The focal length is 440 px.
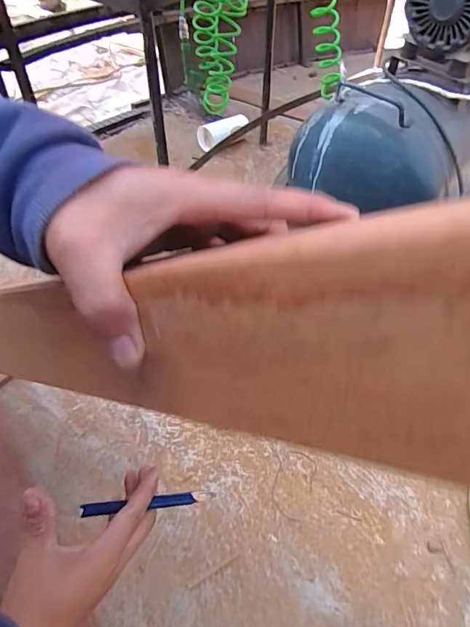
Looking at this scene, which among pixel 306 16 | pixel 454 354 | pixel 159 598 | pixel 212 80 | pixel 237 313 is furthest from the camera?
pixel 306 16

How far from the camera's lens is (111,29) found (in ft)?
3.472

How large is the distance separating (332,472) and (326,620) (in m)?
0.156

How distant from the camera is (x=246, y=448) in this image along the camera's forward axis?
651 millimetres

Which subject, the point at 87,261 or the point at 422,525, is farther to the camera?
the point at 422,525

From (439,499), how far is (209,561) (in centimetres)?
31.1

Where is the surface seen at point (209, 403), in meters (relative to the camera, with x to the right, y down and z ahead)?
(-0.008, 0.032, 0.179)

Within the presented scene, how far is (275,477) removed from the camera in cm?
63.3

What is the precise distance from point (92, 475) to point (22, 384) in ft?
0.600

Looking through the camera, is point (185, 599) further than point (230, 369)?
Yes

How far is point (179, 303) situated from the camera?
17.2 centimetres

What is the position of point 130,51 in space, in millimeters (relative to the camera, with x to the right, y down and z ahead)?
(-413, -1061, 1621)

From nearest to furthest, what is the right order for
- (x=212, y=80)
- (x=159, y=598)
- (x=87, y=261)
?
1. (x=87, y=261)
2. (x=159, y=598)
3. (x=212, y=80)

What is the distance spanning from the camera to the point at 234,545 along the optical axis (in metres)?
0.587

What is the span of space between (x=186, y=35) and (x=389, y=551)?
1.170 meters

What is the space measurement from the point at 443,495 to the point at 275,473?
230mm

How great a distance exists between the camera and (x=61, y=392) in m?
0.696

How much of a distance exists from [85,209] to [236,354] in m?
0.103

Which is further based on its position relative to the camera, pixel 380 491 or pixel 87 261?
pixel 380 491

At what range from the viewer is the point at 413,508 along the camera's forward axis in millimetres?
613

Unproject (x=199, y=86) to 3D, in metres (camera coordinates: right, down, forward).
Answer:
(-0.096, -0.651, 1.147)

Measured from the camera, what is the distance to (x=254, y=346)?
0.150m

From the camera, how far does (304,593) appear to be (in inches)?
22.15
